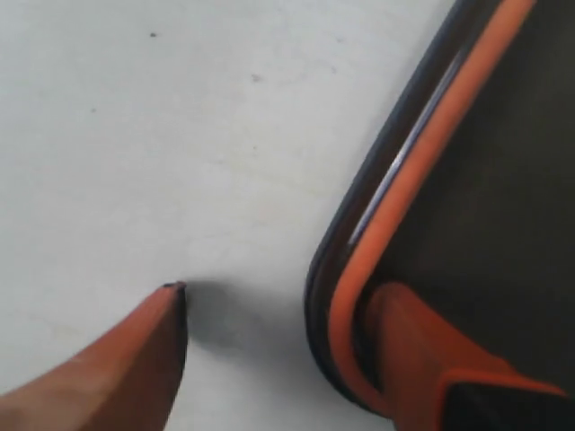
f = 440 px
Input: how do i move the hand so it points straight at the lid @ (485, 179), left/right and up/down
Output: 5.5 cm right / 3.4 cm up
